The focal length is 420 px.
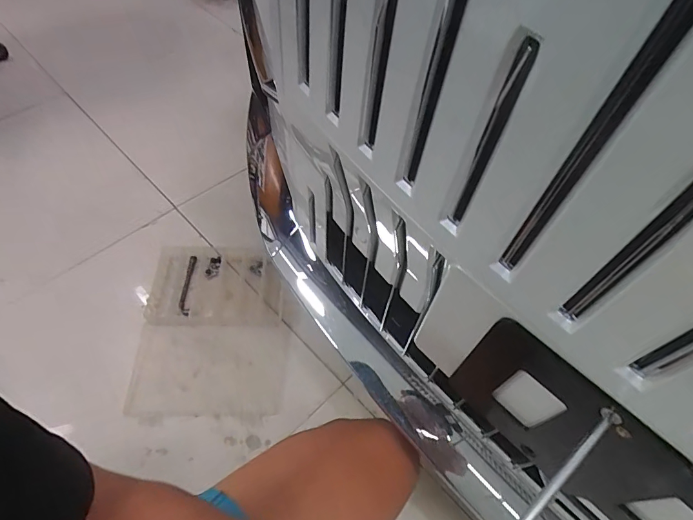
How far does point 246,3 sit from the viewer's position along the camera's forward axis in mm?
646

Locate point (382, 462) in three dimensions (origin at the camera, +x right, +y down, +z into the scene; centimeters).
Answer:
(4.8, 26.6, 54.7)

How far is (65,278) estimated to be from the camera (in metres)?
0.94

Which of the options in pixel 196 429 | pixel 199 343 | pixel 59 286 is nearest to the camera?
pixel 196 429

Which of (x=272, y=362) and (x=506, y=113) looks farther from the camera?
(x=272, y=362)

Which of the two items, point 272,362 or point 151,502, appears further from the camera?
point 272,362

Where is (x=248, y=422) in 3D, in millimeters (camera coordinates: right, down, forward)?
(-181, 298, 764)

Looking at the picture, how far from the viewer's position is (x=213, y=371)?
0.81 metres

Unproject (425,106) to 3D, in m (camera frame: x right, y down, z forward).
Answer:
(0.044, -0.085, 0.230)

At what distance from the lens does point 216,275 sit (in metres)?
0.92

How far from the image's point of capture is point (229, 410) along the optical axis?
2.527 ft

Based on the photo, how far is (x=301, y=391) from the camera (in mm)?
796

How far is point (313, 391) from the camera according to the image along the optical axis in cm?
79.8

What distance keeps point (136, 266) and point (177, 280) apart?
0.365ft

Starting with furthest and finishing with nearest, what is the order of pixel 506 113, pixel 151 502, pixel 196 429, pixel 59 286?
pixel 59 286 > pixel 196 429 > pixel 151 502 > pixel 506 113

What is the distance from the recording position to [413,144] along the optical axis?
9.99 inches

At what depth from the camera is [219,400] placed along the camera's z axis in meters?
0.78

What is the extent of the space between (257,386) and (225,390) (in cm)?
5.9

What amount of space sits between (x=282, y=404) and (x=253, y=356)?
0.366 feet

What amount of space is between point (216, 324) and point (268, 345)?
0.12m

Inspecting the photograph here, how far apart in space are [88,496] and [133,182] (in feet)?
3.40

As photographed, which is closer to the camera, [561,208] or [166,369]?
[561,208]

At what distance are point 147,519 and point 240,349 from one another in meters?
0.53
